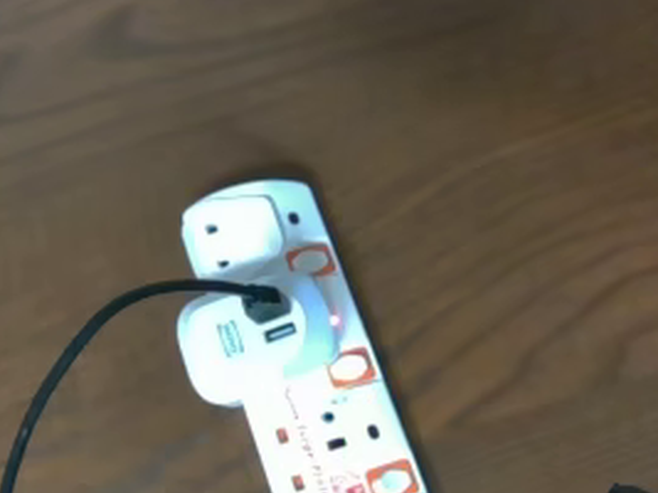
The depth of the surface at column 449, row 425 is 390 mm.
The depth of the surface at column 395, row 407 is 393 mm.
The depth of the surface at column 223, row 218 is 394 mm.
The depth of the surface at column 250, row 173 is 433 mm.
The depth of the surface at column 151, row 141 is 444 mm.
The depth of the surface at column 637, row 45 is 435 mm.
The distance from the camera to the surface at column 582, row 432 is 385 mm.
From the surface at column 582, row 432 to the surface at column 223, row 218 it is 191 mm.
